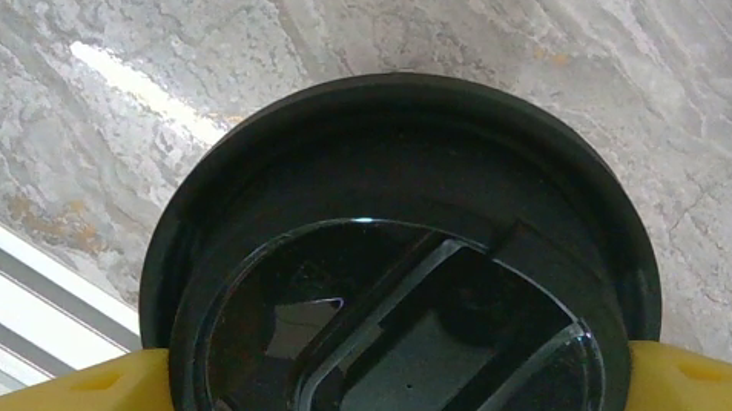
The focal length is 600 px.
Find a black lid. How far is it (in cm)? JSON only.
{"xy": [401, 281], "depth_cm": 8.5}
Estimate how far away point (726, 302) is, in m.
0.222
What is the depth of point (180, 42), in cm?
20.4
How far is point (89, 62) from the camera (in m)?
0.207
